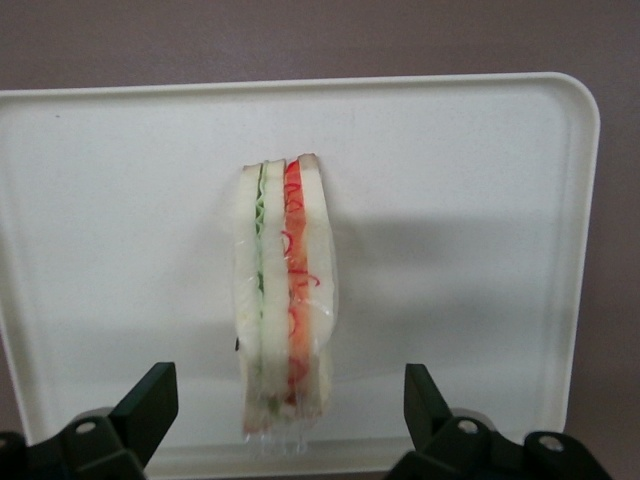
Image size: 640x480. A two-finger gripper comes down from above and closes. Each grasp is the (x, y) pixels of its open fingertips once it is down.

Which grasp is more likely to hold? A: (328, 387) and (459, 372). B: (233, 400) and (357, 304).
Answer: B

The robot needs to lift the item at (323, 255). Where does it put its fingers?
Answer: [[193, 315], [372, 335]]

